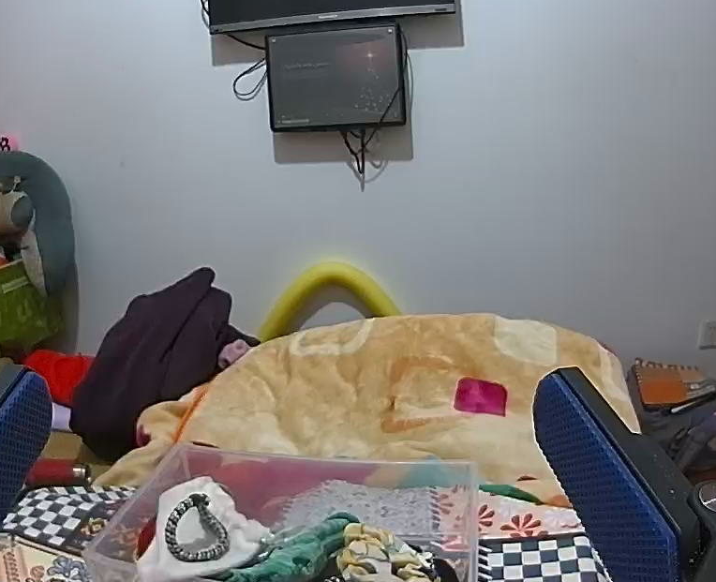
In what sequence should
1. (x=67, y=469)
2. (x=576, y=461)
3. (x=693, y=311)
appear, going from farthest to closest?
(x=693, y=311)
(x=67, y=469)
(x=576, y=461)

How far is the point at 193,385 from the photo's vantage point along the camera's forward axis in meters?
1.02

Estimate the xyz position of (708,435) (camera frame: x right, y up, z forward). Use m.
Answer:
(0.959, -0.419, 1.344)

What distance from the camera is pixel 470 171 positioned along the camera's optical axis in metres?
1.65

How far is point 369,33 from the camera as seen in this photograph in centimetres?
149.7

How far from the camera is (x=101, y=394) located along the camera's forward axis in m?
0.99

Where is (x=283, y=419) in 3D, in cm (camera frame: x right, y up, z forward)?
(-11.7, -21.0, 92.3)

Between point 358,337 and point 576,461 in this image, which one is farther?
point 358,337

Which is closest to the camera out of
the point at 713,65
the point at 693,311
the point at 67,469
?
the point at 67,469

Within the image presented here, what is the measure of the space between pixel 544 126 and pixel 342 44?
631 mm

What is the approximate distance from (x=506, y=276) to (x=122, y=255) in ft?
4.13

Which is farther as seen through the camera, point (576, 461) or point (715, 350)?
point (715, 350)

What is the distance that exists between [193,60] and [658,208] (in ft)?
4.99

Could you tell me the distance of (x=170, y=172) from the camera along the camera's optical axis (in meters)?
1.75

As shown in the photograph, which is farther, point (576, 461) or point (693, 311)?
point (693, 311)

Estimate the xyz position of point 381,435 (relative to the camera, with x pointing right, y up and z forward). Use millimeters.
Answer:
(39, -218, 858)

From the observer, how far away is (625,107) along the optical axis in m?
1.54

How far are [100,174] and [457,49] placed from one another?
122.4cm

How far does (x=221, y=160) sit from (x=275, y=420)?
1.06 meters

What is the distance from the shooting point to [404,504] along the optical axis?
18.05 inches

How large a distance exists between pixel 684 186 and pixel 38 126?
217.2cm

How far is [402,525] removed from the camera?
463mm

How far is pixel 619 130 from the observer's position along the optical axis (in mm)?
1563
